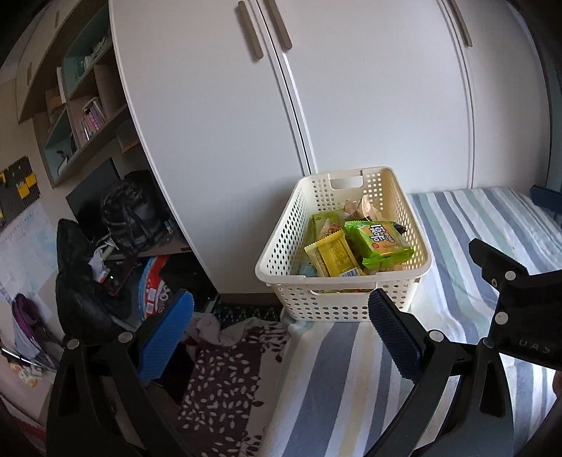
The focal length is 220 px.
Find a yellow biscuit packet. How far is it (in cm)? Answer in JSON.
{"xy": [330, 254], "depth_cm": 25.6}
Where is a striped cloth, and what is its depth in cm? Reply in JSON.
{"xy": [342, 389], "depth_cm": 14.9}
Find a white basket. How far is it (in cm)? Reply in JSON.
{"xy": [315, 194], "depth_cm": 44.5}
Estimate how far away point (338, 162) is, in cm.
45.4
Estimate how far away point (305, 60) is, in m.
0.336
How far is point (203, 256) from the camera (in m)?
0.710
